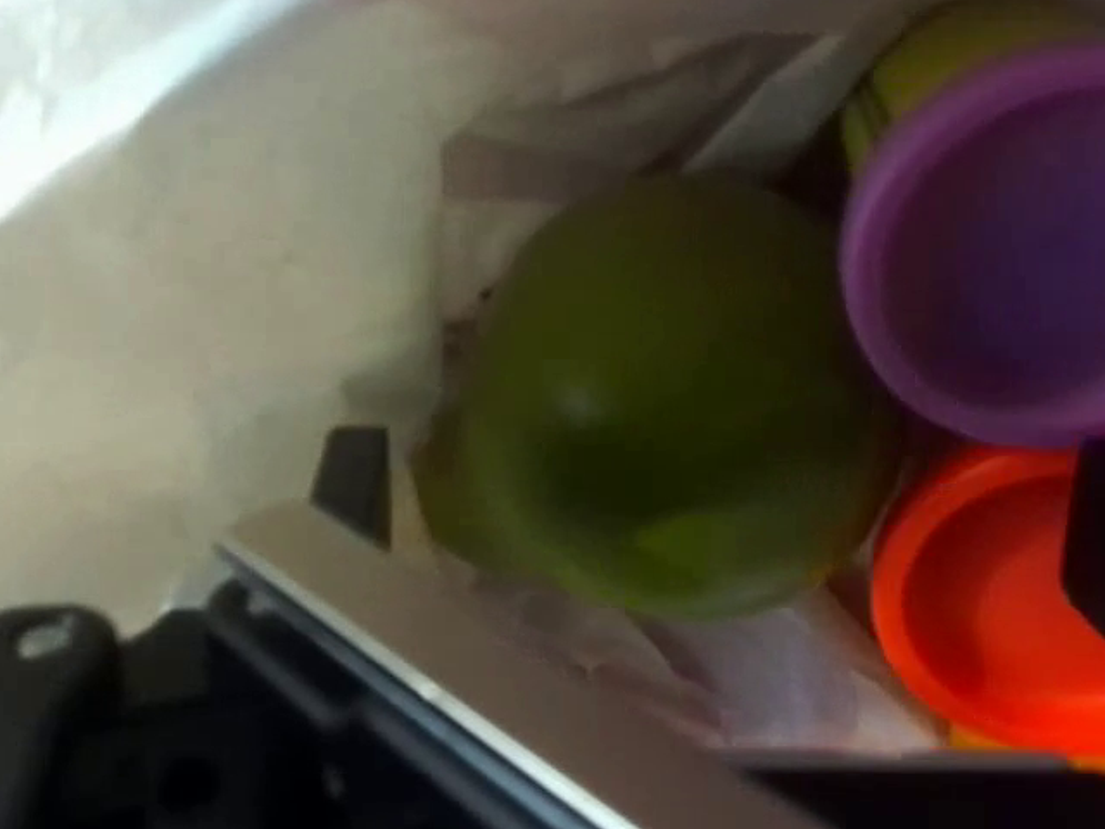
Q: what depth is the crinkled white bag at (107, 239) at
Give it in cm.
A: 13.0
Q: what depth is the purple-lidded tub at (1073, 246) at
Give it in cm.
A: 14.3
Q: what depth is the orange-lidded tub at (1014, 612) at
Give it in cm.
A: 17.3
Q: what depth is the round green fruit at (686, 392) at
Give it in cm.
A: 15.8
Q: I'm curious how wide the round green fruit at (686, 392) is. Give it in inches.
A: 2.3
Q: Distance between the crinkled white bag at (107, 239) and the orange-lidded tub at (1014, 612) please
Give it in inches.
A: 5.1
